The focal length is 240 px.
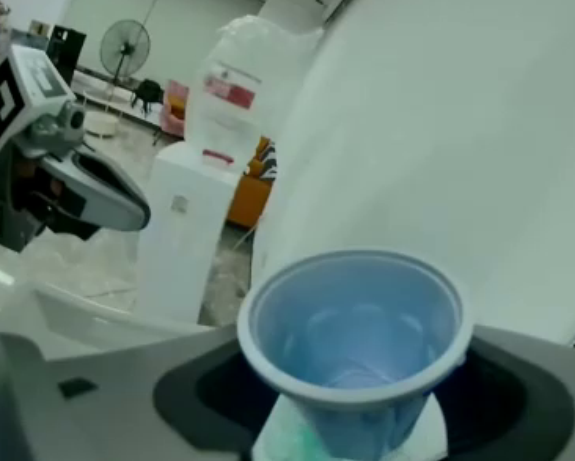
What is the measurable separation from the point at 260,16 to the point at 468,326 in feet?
14.410

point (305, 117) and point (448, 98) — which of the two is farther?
point (305, 117)

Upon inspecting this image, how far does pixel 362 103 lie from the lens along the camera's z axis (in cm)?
69.1

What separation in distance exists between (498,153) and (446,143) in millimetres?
101

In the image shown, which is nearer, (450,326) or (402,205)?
(450,326)

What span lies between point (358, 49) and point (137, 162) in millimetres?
2542

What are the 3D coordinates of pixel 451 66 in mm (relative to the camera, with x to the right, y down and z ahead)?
(294, -311, 312)

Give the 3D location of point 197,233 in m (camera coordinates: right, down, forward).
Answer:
(-0.323, 0.014, 0.868)

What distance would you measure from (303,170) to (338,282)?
104.9cm

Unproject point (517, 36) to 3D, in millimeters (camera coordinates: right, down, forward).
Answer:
(324, -290, 174)

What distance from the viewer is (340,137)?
2.570 feet

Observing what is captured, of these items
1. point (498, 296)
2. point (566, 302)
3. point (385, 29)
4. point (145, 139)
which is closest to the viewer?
point (566, 302)

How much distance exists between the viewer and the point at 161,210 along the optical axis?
81.8 cm

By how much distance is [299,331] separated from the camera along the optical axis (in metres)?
0.115

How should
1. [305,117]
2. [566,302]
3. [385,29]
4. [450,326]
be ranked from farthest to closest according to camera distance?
[305,117], [385,29], [566,302], [450,326]

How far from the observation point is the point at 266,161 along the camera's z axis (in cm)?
226.9

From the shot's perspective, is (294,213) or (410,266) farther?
(294,213)

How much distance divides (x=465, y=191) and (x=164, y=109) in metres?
3.833

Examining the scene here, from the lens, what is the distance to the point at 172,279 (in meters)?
0.960

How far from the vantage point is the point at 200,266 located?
3.072 ft

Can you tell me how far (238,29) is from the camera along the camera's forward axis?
0.601 m

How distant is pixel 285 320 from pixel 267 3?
4429 mm

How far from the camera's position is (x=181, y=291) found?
994 mm
